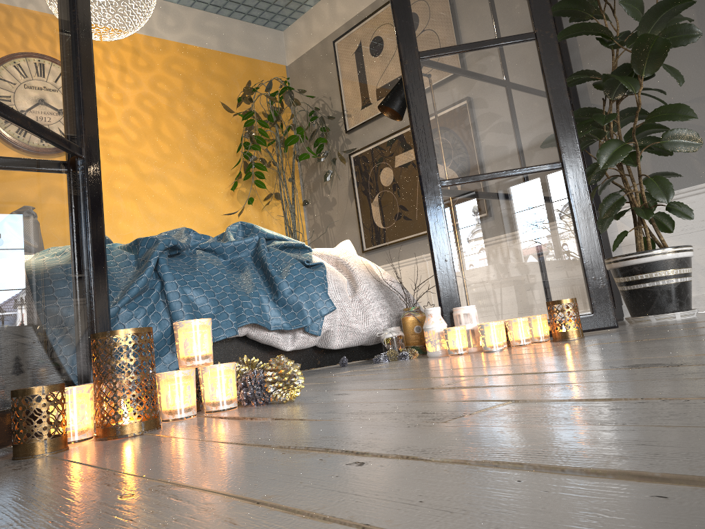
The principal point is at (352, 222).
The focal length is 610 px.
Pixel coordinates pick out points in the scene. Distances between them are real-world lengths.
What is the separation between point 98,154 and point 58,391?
0.73 metres

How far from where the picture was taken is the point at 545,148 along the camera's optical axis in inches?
95.2

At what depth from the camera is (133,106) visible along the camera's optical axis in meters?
4.58

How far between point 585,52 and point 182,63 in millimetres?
3108

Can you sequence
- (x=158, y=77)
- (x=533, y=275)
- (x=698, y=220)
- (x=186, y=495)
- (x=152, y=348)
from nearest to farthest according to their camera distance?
1. (x=186, y=495)
2. (x=152, y=348)
3. (x=533, y=275)
4. (x=698, y=220)
5. (x=158, y=77)

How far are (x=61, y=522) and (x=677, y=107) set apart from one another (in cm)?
248

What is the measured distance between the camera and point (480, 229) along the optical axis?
94.1 inches

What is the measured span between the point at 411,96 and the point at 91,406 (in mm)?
1780

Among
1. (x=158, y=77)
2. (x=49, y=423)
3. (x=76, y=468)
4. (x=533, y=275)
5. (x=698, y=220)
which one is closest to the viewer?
(x=76, y=468)

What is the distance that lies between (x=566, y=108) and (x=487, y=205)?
1.65ft

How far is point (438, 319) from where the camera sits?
2231 mm

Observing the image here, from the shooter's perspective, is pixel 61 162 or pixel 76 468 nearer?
pixel 76 468

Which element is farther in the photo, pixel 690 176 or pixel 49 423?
pixel 690 176

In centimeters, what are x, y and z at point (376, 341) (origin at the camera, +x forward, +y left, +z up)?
(255, -10, -50)

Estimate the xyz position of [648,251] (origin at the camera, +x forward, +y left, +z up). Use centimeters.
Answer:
(252, -123, -12)

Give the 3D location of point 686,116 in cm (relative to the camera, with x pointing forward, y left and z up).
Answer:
(231, -127, 40)

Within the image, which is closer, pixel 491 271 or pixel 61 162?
pixel 61 162

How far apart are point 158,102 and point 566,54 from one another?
118 inches

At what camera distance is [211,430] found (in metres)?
1.02

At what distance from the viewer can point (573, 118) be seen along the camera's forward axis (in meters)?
2.41

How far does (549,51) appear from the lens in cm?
247

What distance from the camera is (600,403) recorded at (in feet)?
2.43

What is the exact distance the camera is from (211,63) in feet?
16.8
